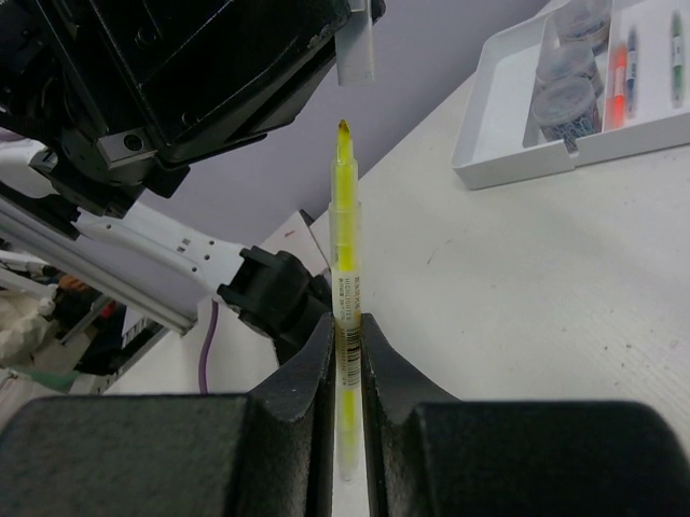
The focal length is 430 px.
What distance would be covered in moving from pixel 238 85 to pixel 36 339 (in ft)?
5.190

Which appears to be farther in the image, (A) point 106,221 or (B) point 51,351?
(B) point 51,351

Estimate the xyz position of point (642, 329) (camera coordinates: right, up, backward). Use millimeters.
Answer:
(224, -50, -326)

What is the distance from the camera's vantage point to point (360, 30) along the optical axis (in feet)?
0.342

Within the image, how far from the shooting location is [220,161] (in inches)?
26.51

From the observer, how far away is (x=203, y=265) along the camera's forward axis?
0.446 meters

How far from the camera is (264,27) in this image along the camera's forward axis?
0.359 ft

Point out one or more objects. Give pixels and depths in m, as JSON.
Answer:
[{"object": "yellow pen", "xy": [345, 232], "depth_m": 0.127}]

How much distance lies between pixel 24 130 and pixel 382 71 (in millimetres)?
557

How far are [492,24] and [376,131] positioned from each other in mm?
255

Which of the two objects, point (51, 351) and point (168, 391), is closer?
point (168, 391)

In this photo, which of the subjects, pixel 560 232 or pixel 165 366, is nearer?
pixel 560 232

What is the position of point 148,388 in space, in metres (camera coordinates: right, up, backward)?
(-0.364, -0.219, -0.747)

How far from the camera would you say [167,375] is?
28.87 inches

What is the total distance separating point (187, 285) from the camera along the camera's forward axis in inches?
29.92

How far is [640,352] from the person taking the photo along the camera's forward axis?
0.317m

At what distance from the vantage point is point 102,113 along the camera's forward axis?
143mm

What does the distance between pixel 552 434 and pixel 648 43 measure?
608 mm
